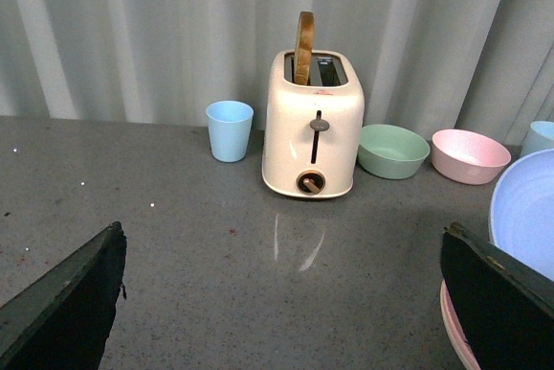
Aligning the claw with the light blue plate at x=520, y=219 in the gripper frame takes 21.7 cm to the right and 13.2 cm down.
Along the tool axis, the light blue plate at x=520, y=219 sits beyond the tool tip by 16.6 cm.
